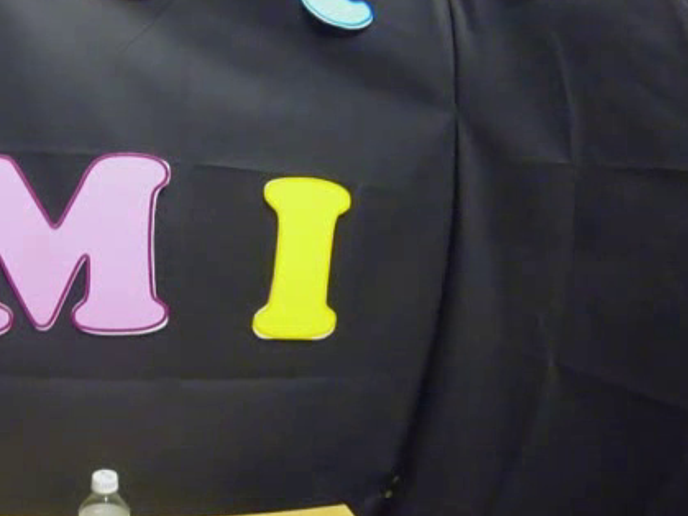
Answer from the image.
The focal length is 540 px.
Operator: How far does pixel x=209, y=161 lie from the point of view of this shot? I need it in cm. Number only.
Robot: 83.1
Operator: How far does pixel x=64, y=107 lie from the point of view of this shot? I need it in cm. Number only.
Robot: 71.0
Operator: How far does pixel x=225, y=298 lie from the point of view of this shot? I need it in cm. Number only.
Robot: 85.0
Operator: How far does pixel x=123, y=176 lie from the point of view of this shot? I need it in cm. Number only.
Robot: 75.8
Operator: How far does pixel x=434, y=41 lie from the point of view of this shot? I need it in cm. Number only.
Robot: 110.0
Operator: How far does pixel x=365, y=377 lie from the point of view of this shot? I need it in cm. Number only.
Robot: 101.2
